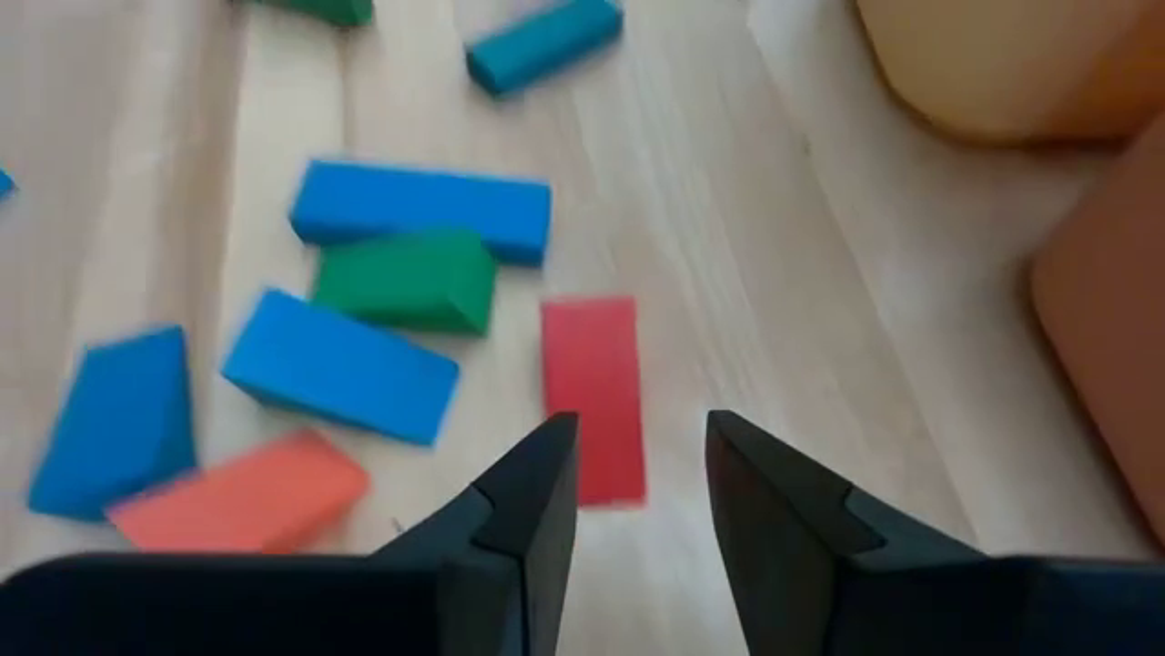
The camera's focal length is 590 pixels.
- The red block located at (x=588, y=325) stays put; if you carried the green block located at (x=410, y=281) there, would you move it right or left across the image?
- Right
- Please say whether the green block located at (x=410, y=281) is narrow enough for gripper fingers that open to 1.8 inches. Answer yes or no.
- Yes
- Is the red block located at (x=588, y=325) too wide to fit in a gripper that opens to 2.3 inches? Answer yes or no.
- No
